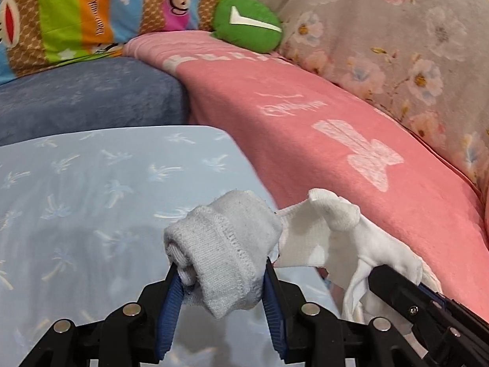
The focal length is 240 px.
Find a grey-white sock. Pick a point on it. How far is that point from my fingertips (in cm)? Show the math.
Where the fingertips would meet: at (222, 264), depth ≈ 13.1 cm
Grey-white sock: at (220, 247), depth ≈ 9.7 cm
Ahead = object depth - fingertip depth = 9.7 - 13.1 = -3.4 cm
Right of the fingertips ≈ -0.1 cm
Down from the fingertips ≈ -1.6 cm
Distance = √(ahead² + right² + down²) = √((-3.4)² + (-0.1)² + (-1.6)²) = 3.8 cm
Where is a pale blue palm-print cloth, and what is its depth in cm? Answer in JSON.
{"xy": [30, 234], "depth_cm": 22.9}
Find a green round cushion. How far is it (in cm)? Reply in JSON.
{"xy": [244, 22], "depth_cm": 91.3}
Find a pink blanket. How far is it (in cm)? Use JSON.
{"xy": [306, 135], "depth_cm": 45.3}
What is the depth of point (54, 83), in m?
0.55
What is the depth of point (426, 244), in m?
0.32
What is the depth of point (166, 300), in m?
0.08
